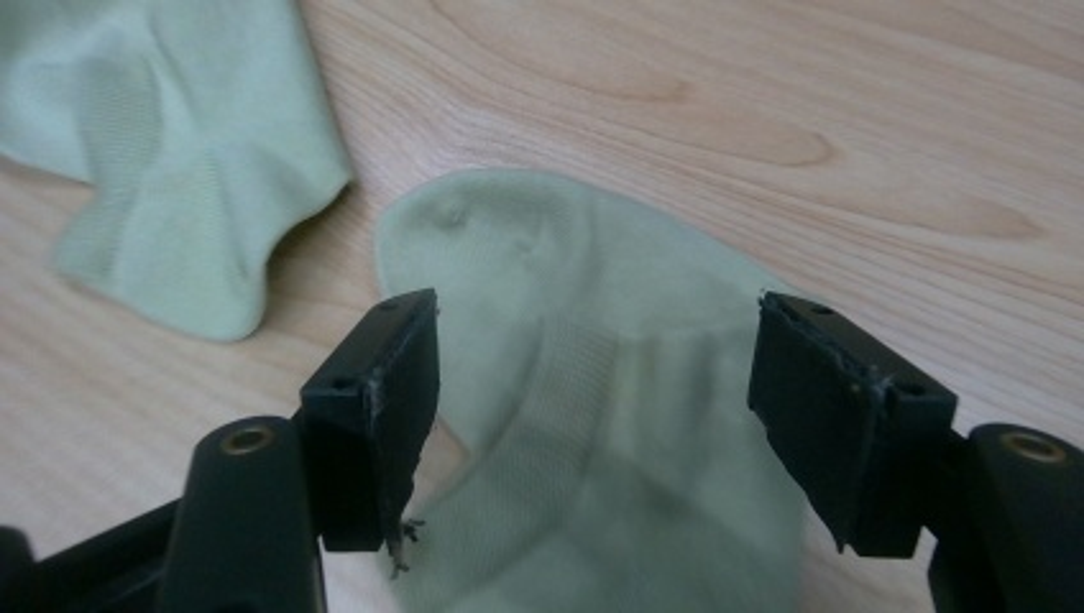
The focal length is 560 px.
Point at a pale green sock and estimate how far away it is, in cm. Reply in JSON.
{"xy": [164, 105], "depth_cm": 16.6}
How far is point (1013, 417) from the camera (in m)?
0.120
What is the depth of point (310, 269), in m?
0.143
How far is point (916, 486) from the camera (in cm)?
6.5
